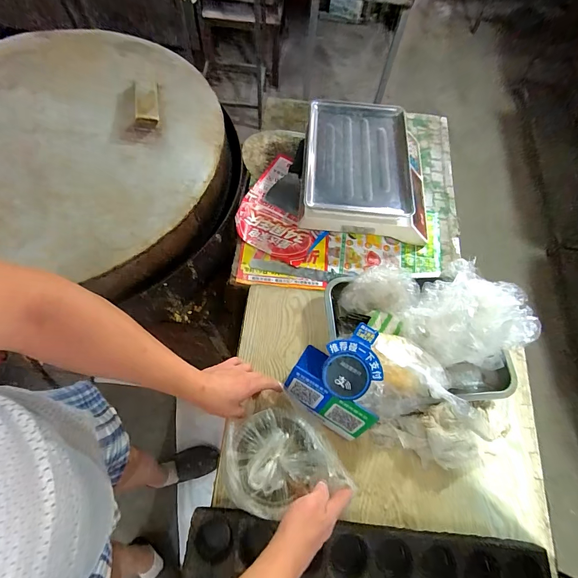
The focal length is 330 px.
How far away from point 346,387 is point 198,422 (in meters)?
1.09

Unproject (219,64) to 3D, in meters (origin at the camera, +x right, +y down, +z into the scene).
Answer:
(-0.430, -1.399, 2.072)

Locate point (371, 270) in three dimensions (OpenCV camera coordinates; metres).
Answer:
(0.165, -0.037, 0.666)

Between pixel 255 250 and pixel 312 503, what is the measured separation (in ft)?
1.75

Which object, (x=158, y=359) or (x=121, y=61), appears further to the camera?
(x=121, y=61)

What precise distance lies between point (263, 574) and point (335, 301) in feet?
1.58

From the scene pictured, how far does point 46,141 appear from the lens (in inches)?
24.62

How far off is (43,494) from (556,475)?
1710mm

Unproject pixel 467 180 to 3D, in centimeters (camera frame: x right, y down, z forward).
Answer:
(115.3, -69.7, 214.4)

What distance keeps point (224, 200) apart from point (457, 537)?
812 millimetres

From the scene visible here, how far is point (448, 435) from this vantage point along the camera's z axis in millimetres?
582

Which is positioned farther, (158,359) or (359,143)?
(359,143)

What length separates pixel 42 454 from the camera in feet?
1.07

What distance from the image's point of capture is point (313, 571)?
0.52 metres

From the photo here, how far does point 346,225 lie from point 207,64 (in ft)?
6.37

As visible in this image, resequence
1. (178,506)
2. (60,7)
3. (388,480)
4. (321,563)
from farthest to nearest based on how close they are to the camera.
(60,7)
(178,506)
(388,480)
(321,563)

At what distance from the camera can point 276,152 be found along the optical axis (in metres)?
0.95

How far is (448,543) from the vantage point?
1.846ft

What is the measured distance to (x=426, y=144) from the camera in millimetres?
1007

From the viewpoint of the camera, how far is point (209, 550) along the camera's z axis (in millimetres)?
537

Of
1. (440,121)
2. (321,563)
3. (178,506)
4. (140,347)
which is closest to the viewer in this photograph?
(140,347)

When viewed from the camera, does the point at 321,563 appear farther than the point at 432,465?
No

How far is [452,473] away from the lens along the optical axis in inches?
23.98
